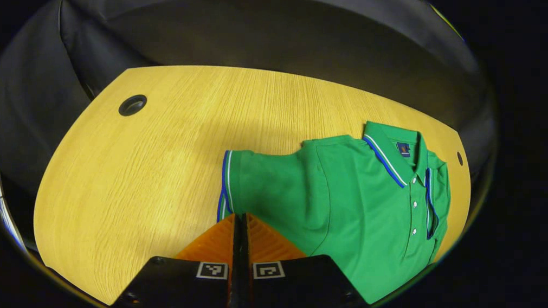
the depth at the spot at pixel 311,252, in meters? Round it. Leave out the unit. 0.14
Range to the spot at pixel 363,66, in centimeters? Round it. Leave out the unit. 24
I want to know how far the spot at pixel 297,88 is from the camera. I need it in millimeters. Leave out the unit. 259
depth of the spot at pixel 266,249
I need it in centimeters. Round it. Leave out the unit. 9
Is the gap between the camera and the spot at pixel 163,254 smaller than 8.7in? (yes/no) yes
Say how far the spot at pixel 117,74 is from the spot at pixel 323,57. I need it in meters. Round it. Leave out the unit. 0.48
